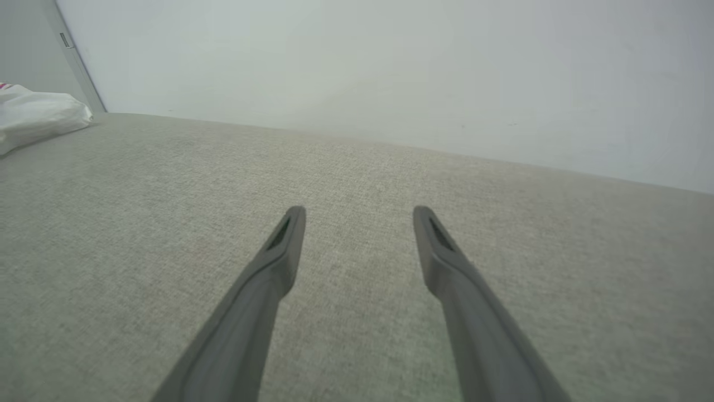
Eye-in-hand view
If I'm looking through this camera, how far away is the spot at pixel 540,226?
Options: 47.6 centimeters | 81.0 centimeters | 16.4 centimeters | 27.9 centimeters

16.4 centimeters

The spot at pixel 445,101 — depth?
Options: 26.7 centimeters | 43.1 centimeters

43.1 centimeters

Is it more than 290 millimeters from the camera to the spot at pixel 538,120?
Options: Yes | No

Yes

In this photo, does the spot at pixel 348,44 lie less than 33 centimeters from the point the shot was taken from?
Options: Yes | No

No

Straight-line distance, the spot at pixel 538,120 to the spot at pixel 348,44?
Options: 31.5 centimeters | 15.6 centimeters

31.5 centimeters

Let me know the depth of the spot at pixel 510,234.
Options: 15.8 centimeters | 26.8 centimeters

15.8 centimeters

